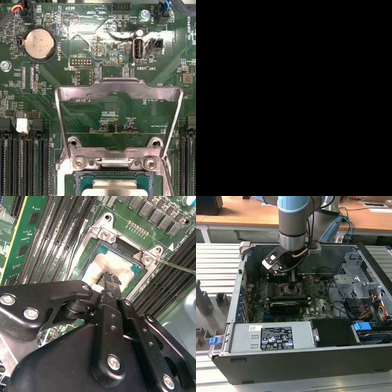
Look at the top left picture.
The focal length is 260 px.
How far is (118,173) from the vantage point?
168 millimetres

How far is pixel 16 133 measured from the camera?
169mm

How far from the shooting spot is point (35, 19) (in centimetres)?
18.3

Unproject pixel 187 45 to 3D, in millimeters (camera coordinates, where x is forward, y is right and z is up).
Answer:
(179, 61, 36)

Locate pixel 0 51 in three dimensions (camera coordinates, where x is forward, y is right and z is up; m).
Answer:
(0.181, -0.067, 0.032)

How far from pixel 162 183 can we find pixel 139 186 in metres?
0.016

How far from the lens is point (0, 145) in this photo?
0.172 m

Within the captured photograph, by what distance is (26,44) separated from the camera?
0.176m

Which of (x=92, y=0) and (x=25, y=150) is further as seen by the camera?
(x=92, y=0)

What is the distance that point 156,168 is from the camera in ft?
0.548

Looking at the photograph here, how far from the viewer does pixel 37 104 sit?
7.00 inches

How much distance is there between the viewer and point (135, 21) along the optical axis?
7.15 inches

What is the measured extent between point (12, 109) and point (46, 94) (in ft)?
0.082

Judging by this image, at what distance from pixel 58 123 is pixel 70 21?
2.76 inches

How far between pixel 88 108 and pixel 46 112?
28mm

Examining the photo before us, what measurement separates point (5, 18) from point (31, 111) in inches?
2.40

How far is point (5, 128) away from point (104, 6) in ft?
0.345

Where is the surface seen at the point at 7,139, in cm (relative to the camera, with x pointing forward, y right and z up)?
(17.1, -5.9, -2.8)

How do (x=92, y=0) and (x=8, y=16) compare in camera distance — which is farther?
(x=92, y=0)

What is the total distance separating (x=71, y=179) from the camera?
0.560 feet
